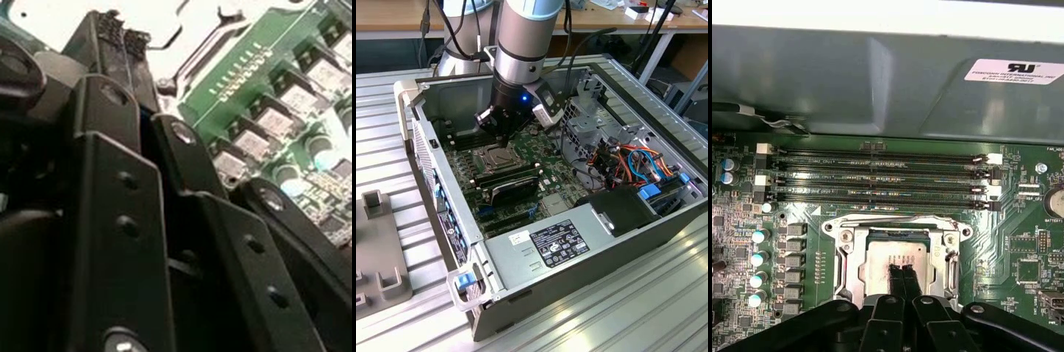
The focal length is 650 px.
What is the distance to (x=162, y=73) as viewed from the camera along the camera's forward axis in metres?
0.196

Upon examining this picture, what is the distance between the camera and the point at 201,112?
8.41 inches

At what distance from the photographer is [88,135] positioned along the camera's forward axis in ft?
0.346

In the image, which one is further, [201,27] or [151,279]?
[201,27]

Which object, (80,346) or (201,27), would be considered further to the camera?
(201,27)

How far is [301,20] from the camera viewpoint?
0.196m

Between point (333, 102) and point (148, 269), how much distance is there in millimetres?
146

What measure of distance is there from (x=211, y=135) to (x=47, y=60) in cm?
9.2

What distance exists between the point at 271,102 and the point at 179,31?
0.134 ft

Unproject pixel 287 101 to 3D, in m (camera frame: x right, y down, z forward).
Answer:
(0.033, -0.023, 0.205)

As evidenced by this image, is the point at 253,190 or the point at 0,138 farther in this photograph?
the point at 253,190

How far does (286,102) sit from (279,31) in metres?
0.022

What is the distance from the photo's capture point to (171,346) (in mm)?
75

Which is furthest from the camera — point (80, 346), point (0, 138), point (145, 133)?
point (145, 133)

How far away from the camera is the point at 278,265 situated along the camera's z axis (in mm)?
106

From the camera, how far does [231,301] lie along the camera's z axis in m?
0.094

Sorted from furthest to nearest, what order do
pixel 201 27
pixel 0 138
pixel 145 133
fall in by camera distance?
pixel 201 27 > pixel 145 133 > pixel 0 138

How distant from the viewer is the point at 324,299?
11.8 centimetres

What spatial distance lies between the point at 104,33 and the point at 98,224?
3.27 inches

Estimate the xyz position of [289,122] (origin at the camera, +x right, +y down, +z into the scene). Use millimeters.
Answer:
(35, -17, 212)

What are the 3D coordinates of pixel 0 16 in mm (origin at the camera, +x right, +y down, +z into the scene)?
(-50, -46, 179)

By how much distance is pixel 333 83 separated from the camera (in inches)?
8.01

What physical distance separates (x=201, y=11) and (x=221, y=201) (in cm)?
8.6
